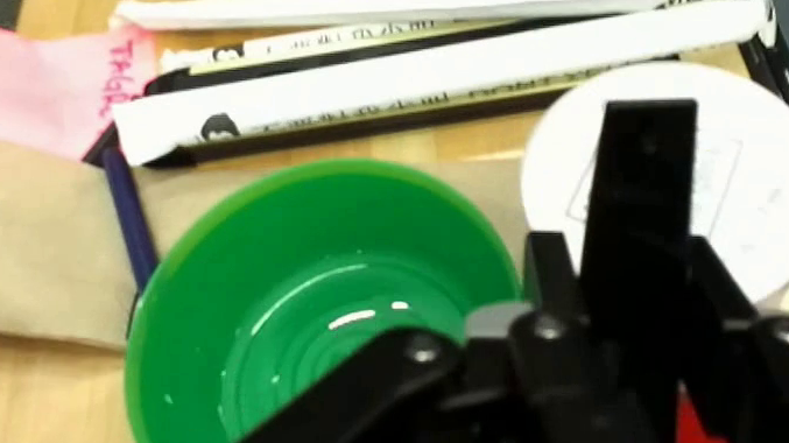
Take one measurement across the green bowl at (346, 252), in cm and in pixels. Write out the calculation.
Real size: about 11.7 cm
Opposite edges: (125, 381), (471, 203)
Size in the image = sqrt((471 - 125)^2 + (381 - 203)^2) = 389 px
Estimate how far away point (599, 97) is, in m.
0.238
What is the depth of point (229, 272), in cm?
28.5
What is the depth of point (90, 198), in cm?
34.1
